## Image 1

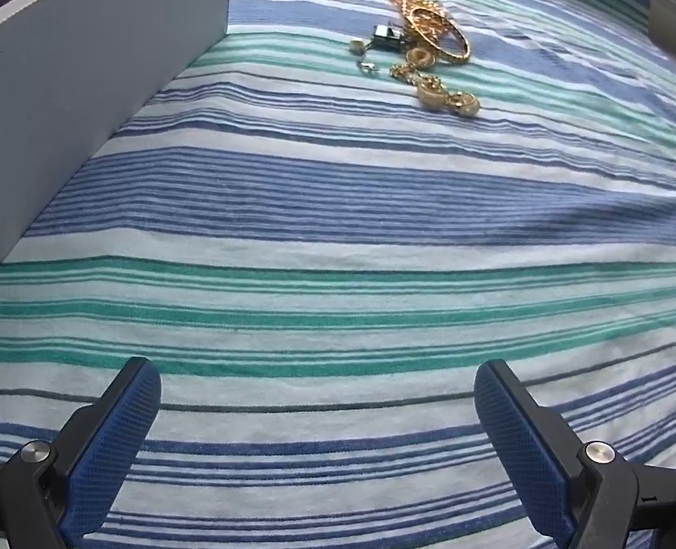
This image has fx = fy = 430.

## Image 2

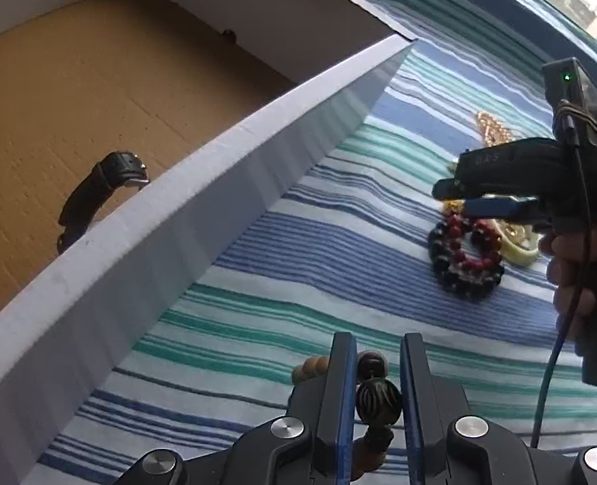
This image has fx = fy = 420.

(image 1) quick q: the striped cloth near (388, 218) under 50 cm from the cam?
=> yes
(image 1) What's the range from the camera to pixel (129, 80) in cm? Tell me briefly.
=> Approximately 19.7 cm.
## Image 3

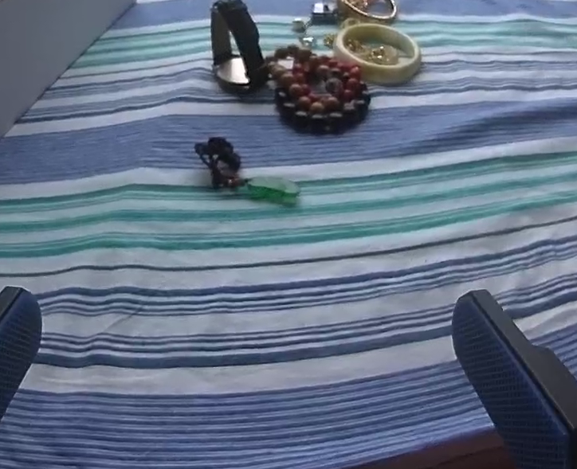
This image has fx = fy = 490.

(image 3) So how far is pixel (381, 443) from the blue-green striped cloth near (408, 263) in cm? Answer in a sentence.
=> That's roughly 10.6 cm.
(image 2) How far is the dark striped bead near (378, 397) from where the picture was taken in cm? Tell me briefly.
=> Depth: 10.7 cm.
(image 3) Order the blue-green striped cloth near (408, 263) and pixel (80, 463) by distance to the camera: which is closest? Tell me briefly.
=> Closer: pixel (80, 463)
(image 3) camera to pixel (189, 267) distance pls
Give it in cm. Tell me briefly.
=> 27.3 cm, roughly.
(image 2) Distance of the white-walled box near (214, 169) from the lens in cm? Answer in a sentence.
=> It's 15.6 cm away.
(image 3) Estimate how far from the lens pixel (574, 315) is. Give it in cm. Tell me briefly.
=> Close to 25.6 cm.
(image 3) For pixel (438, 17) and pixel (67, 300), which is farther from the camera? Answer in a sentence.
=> Pixel (438, 17) is further.
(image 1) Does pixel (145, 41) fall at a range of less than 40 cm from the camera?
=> yes
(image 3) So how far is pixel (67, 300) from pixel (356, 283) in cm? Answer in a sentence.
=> That's roughly 16.0 cm.
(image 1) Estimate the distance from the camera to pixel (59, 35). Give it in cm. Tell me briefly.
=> About 13.0 cm from the camera.
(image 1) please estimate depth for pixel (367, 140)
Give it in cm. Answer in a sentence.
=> Its depth is about 24.0 cm.
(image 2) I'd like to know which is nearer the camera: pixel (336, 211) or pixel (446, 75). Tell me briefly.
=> Should be pixel (336, 211).
